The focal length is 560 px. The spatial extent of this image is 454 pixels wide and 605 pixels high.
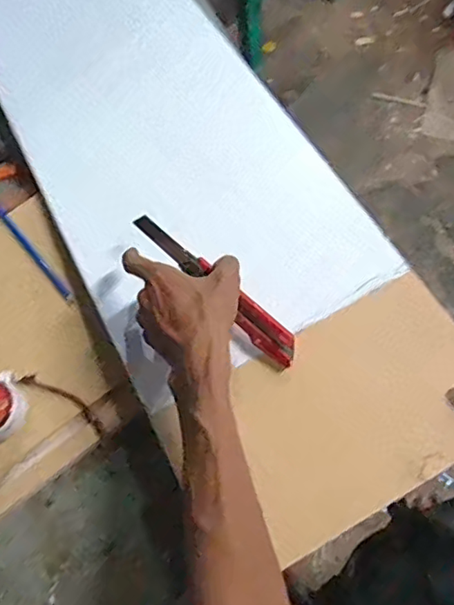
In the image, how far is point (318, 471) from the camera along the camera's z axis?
50.2cm

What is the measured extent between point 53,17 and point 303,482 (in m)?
0.70

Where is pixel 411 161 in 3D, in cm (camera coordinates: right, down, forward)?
(50.5, -38.5, 150.5)

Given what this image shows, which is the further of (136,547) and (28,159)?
(28,159)

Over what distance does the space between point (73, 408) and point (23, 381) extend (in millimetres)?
62

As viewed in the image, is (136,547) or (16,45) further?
(16,45)

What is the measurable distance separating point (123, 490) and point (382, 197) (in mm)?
1234

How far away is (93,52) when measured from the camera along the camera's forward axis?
75.0cm

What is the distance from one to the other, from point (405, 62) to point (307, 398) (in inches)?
57.89

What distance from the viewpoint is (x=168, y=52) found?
2.371ft

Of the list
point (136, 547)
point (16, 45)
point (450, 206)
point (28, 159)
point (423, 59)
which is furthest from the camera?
point (423, 59)

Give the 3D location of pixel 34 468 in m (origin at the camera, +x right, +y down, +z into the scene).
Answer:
(-0.199, 0.172, 0.581)

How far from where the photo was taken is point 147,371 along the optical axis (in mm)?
550

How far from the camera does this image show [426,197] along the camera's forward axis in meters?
1.49

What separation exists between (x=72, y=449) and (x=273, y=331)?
248 mm

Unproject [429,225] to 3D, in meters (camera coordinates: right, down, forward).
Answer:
(0.528, -0.201, 1.435)

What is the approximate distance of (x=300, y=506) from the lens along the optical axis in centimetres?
49.0

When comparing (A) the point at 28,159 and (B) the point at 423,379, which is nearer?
(B) the point at 423,379

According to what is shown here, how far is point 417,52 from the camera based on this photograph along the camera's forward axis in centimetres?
163.9

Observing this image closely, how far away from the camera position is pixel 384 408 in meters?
0.51

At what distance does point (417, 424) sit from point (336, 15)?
154.1cm

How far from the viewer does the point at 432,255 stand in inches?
55.53

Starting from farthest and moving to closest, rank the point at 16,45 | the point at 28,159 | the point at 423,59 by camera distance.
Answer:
the point at 423,59, the point at 16,45, the point at 28,159
